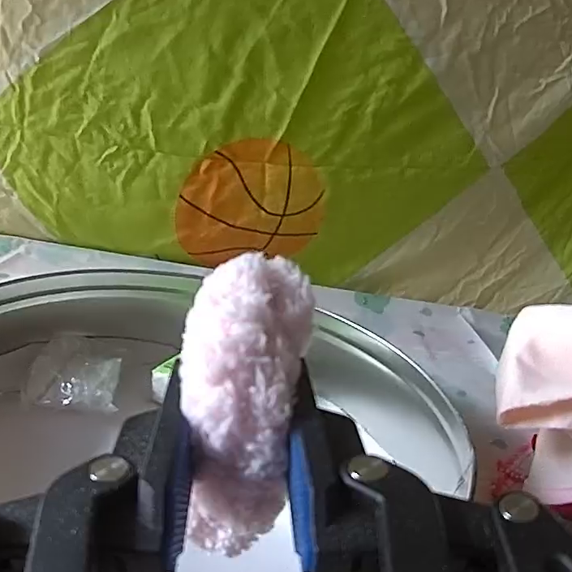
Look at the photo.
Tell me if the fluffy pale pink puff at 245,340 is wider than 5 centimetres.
no
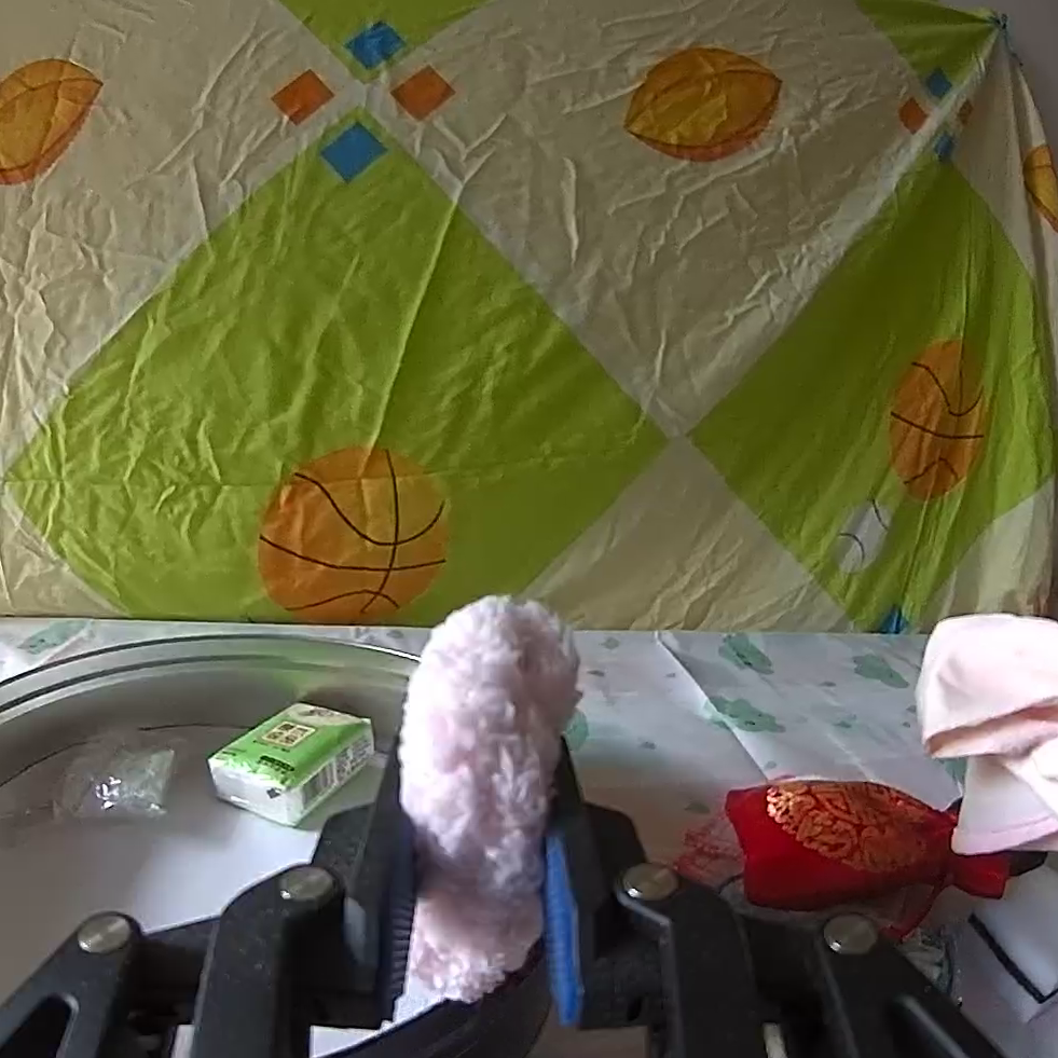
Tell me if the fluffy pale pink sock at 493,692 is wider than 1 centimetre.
yes
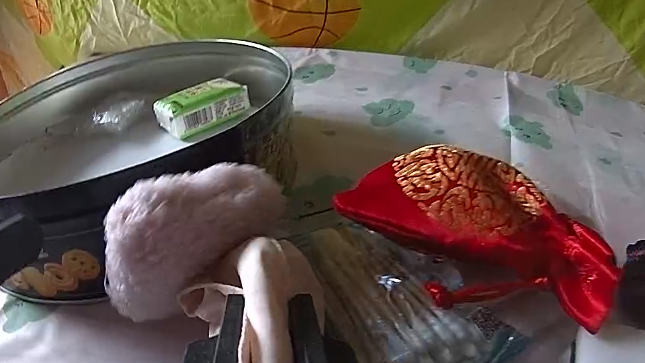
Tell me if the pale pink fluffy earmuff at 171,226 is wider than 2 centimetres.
yes
